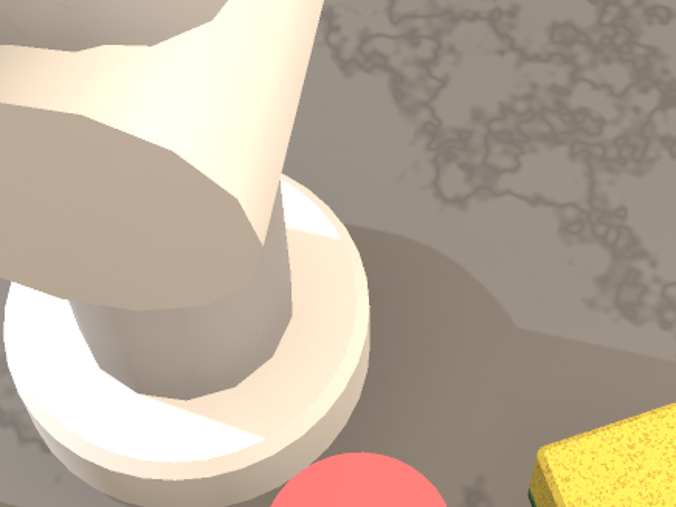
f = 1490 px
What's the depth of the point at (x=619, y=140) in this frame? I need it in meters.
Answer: Approx. 0.540 meters
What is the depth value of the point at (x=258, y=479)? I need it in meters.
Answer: Approx. 0.463 meters
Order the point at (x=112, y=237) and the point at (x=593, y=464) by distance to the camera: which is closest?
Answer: The point at (x=112, y=237)
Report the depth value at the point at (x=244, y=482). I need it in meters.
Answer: Approx. 0.460 meters
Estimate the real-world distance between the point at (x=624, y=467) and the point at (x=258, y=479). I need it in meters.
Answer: Approx. 0.111 meters
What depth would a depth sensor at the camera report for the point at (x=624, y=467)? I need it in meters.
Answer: Approx. 0.441 meters
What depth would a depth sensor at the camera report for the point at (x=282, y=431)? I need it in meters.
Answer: Approx. 0.452 meters
